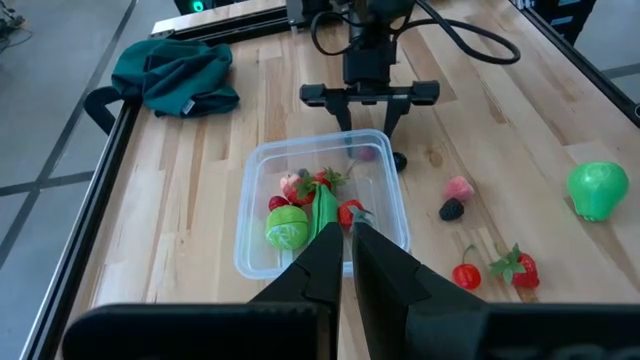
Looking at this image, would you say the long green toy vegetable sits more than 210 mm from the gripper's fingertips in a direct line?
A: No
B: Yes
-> B
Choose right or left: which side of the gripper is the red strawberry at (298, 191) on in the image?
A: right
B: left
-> B
